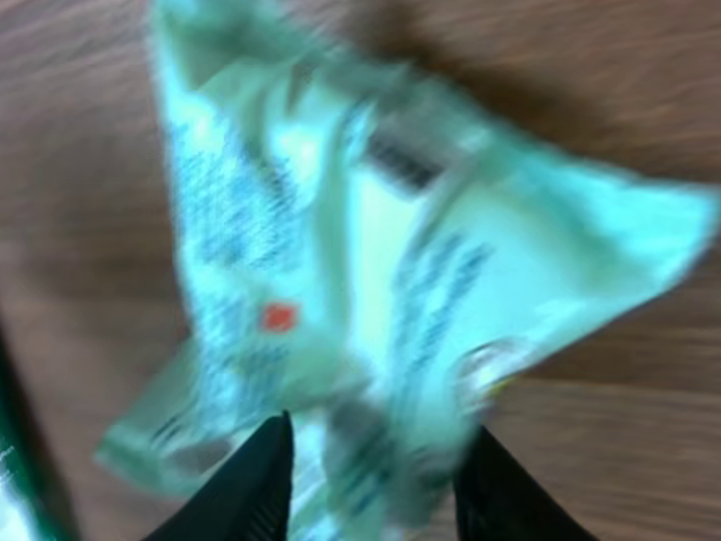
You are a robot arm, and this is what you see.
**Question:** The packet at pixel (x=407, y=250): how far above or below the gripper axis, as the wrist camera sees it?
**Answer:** up: 42 mm

